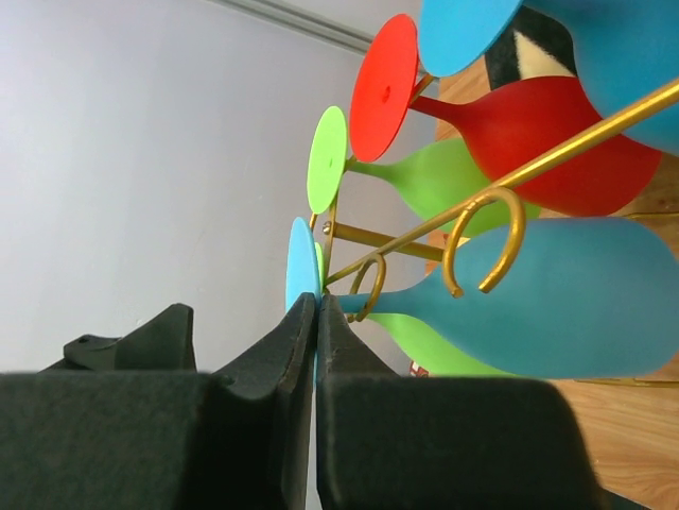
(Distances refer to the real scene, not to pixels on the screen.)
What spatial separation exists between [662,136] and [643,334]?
88mm

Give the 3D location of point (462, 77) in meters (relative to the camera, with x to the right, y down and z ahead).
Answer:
(0.236, -0.328, 0.769)

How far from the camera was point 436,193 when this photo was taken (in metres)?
0.30

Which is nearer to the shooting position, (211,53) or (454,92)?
(211,53)

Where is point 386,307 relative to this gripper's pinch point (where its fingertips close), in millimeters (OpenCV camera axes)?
(29, 5, 35)

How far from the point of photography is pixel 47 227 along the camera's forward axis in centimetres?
60.6

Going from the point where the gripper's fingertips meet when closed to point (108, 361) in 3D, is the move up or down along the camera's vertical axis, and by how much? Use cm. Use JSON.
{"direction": "down", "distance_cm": 5.8}

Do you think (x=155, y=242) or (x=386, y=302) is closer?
(x=386, y=302)

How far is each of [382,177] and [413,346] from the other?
12.2cm

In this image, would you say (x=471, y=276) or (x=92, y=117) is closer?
(x=471, y=276)

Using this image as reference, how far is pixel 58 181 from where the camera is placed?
0.62 metres

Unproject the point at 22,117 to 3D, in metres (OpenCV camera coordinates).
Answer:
(-0.473, -0.203, 0.615)

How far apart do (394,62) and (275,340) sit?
0.17 m

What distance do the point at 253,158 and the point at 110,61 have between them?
0.27m

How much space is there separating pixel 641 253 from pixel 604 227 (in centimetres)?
1.8

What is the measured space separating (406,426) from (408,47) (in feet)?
0.66

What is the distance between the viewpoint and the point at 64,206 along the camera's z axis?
61.8cm

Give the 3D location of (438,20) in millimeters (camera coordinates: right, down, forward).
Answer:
(43, -98, 173)

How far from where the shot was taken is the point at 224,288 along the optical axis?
684 millimetres

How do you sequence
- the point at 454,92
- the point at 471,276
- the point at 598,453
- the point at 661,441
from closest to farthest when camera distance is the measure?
the point at 471,276 < the point at 661,441 < the point at 598,453 < the point at 454,92

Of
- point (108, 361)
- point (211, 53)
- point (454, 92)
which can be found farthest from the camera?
point (454, 92)

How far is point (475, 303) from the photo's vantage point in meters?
0.18

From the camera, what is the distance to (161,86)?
0.69 metres

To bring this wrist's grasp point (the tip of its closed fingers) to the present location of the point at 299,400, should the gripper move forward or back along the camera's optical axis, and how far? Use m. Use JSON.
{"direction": "back", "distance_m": 0.109}

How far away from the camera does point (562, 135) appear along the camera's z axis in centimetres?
22.4

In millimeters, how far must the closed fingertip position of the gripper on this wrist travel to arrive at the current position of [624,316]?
130

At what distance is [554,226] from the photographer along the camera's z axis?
7.48 inches
